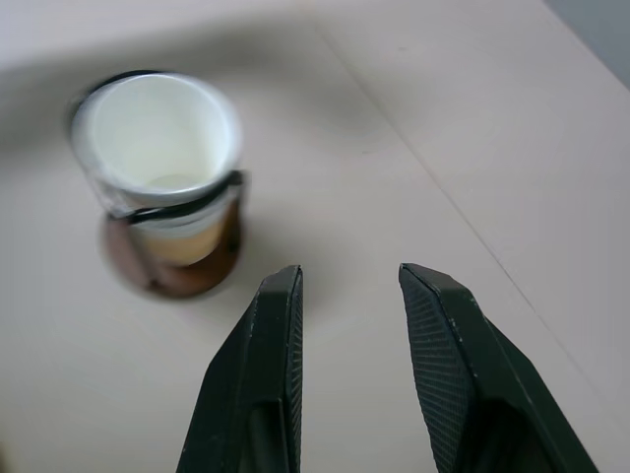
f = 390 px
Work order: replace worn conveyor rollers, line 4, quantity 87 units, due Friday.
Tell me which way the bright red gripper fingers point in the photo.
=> The gripper fingers are black, not bright red, and they point toward the top of the photo.
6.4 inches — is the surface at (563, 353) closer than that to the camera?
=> no
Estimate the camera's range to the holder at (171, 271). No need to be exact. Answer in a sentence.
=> I'd estimate 12 inches.
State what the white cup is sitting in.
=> A brown holder with a black rim
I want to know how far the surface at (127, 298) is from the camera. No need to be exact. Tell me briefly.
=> Estimated at 12 inches.
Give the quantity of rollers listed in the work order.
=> 87 units
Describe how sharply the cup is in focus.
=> The cup is blurry and out of focus.
